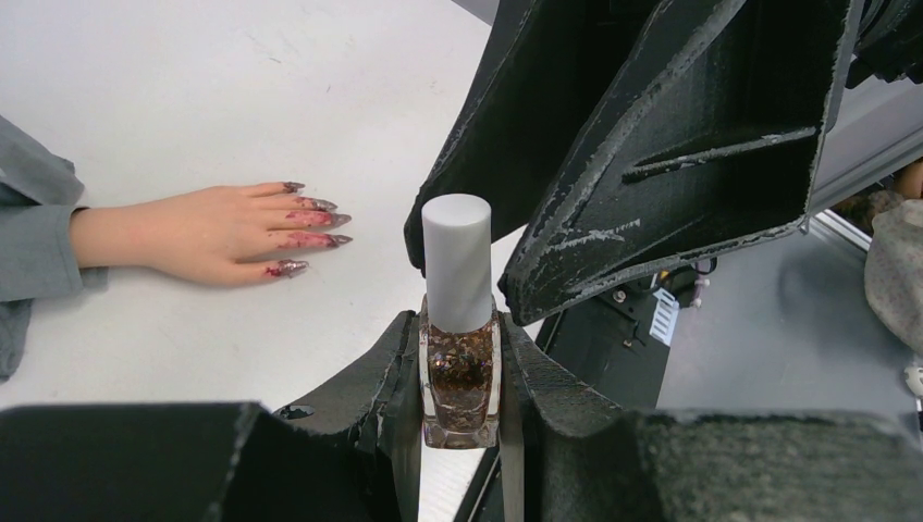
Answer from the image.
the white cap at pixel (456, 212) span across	0.6 inches
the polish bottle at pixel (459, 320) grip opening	0.8 inches
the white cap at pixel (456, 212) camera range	4.1 inches
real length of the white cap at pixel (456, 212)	1.3 inches
